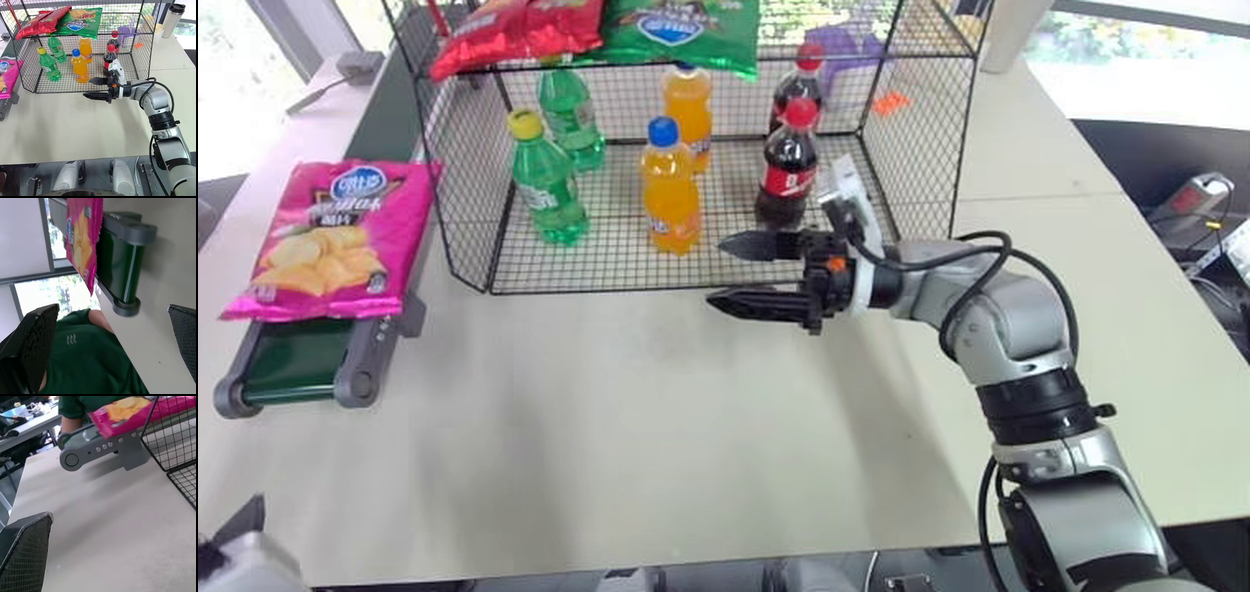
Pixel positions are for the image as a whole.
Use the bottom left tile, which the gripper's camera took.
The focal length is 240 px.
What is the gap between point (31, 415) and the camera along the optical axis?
147.1 cm

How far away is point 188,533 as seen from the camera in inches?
10.15

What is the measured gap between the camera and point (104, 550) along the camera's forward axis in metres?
0.28

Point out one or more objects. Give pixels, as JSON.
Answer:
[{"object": "bag", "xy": [150, 404]}]

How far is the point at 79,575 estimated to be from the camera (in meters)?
0.27

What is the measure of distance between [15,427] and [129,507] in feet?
3.93

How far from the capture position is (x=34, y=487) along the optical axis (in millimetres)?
515

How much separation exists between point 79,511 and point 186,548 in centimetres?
18.2

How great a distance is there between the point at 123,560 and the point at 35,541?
19.4 centimetres

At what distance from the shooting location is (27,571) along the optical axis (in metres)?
0.07

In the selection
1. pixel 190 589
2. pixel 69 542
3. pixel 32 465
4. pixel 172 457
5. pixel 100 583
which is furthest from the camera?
pixel 32 465

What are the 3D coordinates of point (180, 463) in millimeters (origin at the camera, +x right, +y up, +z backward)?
(133, 48, -380)

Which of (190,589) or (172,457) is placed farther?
(172,457)

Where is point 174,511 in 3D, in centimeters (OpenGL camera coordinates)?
(9.6, -2.2, -29.7)

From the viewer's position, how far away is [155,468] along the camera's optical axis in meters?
0.40

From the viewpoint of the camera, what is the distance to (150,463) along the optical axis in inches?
16.68

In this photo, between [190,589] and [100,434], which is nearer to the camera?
[190,589]

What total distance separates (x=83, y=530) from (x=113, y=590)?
11.5cm
